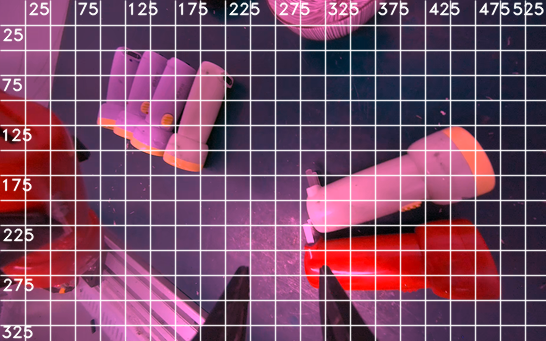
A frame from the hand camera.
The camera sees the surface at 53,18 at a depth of 48.7 cm.
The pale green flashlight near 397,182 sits 14.1 cm from the camera.
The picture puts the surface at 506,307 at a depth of 13.7 cm.
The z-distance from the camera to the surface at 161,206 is 30.4 cm.
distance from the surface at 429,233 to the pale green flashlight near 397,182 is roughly 3.7 cm
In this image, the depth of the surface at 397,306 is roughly 16.6 cm.
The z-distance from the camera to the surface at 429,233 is 13.2 cm.
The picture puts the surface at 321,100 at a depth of 20.4 cm.
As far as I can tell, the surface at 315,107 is 20.6 cm from the camera.
